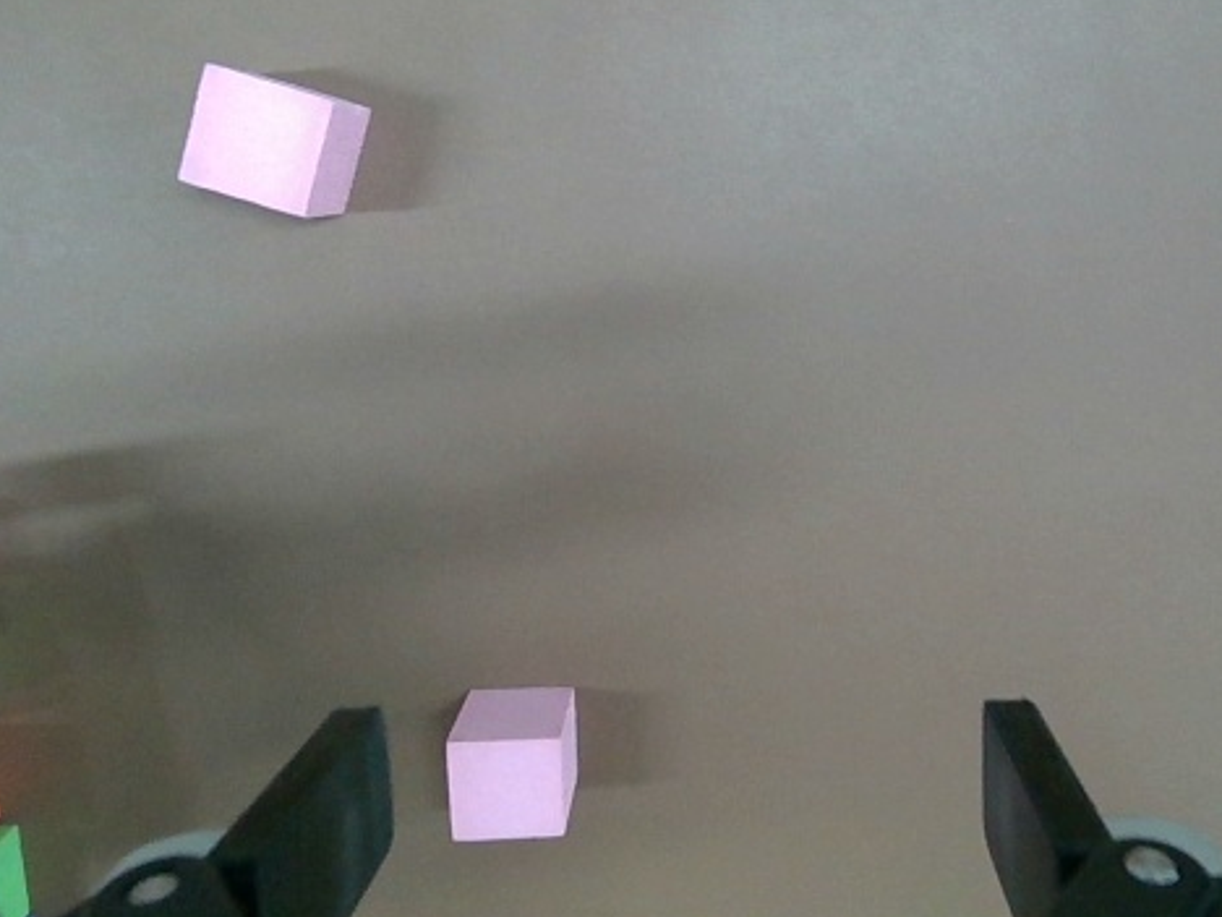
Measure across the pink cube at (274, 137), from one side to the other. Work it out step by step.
Physical span ≈ 6.0 cm
Edge pixels: (257, 203), (289, 84)
Span in pixels = √((289 − 257)² + (203 − 84)²) = 123 px
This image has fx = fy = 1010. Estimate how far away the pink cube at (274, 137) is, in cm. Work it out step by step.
Depth = focal length × physical span ÷ span in pixels = 1010 × 6.0 ÷ 123 = 49.3 cm
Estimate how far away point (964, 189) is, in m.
0.566
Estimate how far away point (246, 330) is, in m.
0.562
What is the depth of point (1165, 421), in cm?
59.4
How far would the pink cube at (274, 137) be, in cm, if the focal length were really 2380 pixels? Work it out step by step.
Depth = focal length × physical span ÷ span in pixels = 2380 × 6.0 ÷ 123 = 116.1 cm
